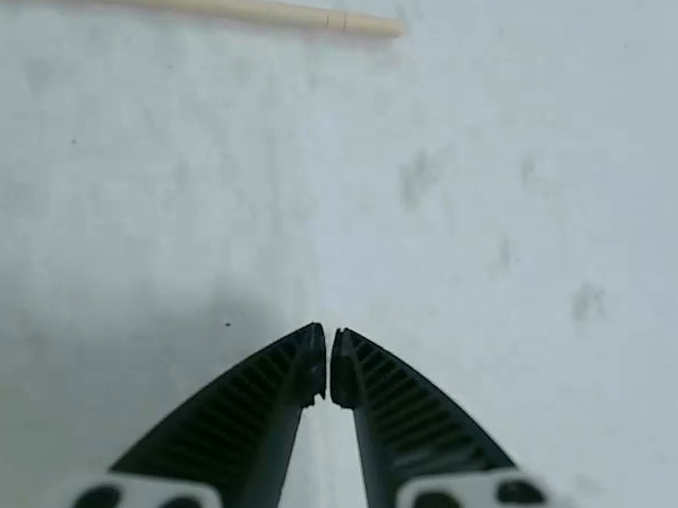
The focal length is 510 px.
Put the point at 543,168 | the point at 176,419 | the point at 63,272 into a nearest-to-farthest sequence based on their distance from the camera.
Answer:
1. the point at 176,419
2. the point at 63,272
3. the point at 543,168

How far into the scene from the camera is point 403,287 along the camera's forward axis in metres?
0.160

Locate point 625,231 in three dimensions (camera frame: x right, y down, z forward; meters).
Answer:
(0.109, -0.009, 0.192)

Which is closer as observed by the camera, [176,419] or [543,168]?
[176,419]

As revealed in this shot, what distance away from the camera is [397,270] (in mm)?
160

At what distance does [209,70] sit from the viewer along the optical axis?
0.150m

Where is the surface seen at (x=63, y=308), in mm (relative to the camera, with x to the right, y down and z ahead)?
(-69, 14, 130)

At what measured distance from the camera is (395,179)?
0.541 ft

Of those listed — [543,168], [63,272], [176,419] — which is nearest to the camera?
[176,419]

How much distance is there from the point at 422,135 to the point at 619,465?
13.3cm

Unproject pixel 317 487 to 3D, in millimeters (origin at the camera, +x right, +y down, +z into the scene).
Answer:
(-6, 65, 142)

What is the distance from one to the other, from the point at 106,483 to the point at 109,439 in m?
0.058

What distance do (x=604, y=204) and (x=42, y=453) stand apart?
0.195 meters

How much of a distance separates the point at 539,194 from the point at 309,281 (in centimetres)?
9.1

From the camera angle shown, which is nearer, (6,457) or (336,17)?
(6,457)

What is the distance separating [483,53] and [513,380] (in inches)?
4.51

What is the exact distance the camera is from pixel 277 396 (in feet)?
0.335

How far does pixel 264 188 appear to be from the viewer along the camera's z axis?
151mm

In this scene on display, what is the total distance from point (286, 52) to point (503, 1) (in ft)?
0.283

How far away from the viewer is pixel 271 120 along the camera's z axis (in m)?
0.154

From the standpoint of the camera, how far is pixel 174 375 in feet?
0.446

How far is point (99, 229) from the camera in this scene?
135mm

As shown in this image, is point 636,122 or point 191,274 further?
point 636,122
